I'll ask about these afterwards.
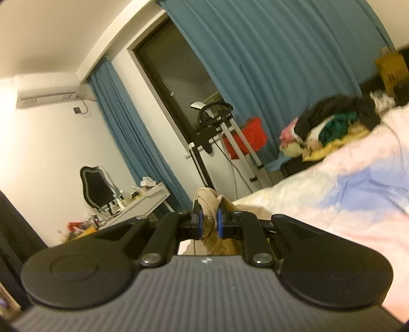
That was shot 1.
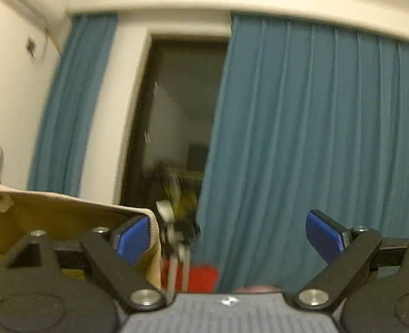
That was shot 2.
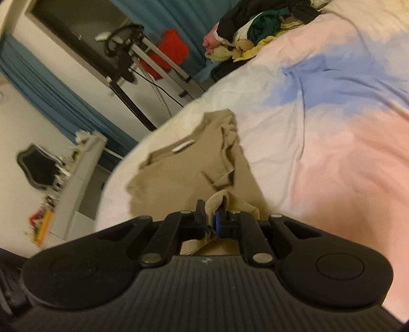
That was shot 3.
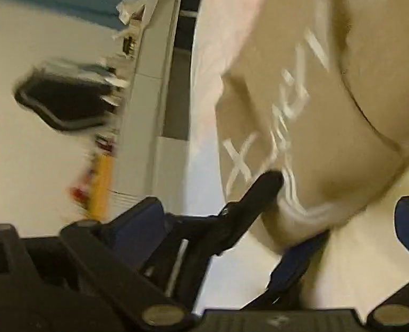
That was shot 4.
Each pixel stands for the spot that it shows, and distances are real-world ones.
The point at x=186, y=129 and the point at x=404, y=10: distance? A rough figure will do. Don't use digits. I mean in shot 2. Six feet
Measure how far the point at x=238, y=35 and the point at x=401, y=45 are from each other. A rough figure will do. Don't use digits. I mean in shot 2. Four feet
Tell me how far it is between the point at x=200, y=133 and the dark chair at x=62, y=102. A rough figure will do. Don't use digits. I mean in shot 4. Five feet
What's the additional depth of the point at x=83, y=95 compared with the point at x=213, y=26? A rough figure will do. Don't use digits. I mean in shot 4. Four feet
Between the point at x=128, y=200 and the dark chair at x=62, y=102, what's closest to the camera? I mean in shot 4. The point at x=128, y=200
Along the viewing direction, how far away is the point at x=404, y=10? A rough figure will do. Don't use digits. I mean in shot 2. Five feet
